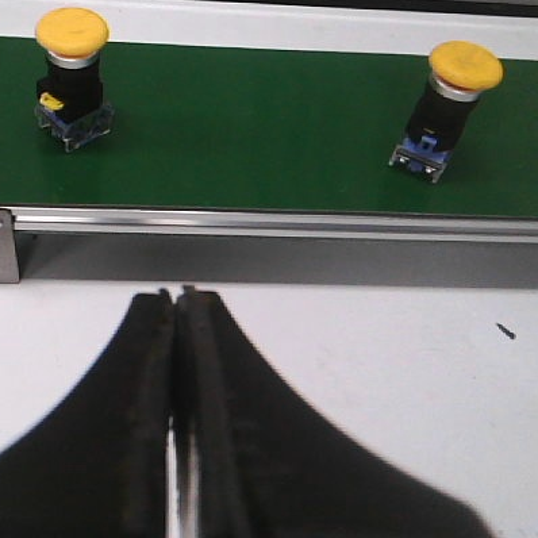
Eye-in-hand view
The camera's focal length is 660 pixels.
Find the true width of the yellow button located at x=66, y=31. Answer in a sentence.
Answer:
Width-wise, the yellow button located at x=66, y=31 comes in at 0.037 m.
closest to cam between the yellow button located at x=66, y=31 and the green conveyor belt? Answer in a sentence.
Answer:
Of the yellow button located at x=66, y=31 and the green conveyor belt, the shallower in depth is the yellow button.
